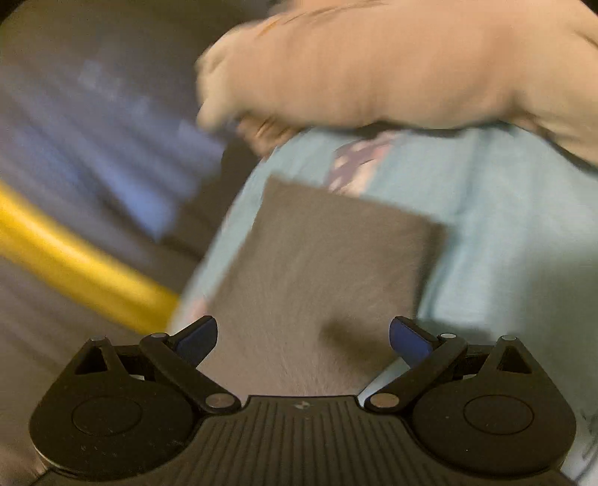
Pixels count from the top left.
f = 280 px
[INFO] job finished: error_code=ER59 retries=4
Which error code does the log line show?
ER59
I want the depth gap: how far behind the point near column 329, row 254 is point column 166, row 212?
96.2 cm.
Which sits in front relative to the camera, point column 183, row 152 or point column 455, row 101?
Point column 455, row 101.
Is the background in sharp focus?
No, the background is quite blurry.
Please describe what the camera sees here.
A black gripper with dark blue pads on its fingers reaches in from the bottom of the view. In front of it a greyish-brown piece lies on a light blue surface, with a soft-looking beige object at the top right. A yellow strip crosses a dark grey area on the left.
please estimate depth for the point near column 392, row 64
17.5 cm.
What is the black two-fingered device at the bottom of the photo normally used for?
Gripping and picking up objects
